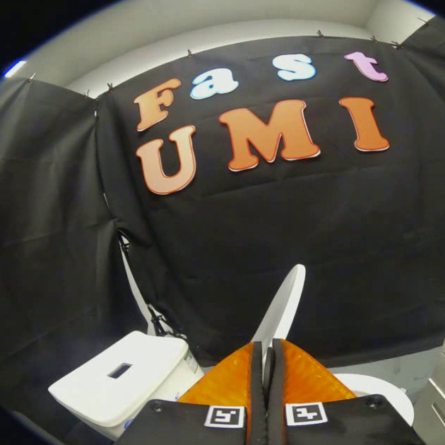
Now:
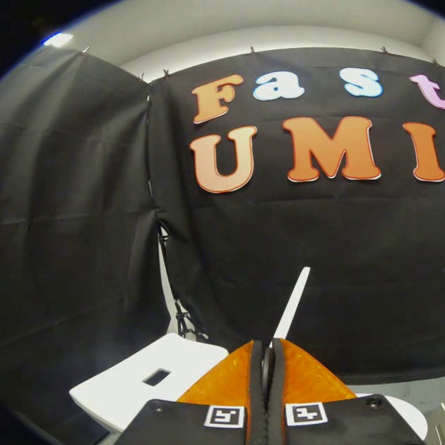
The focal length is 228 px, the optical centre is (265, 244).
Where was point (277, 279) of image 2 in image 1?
[238, 268]
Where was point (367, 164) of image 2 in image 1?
[305, 143]
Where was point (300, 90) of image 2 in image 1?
[234, 83]
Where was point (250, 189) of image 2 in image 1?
[196, 185]
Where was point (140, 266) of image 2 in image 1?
[107, 276]
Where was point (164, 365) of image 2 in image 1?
[128, 360]
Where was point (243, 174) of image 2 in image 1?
[187, 171]
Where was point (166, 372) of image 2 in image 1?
[128, 365]
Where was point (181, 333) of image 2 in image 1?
[164, 337]
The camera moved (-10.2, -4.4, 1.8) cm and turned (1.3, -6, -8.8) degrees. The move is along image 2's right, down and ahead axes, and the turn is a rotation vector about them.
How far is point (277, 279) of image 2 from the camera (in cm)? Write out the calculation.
In image 1: (238, 268)
Lens distortion: too large to triangulate
Depth by eye ≈ 110.8 cm
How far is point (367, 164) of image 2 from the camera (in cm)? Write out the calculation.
In image 1: (305, 143)
Lens distortion: too large to triangulate
Depth by eye ≈ 85.4 cm
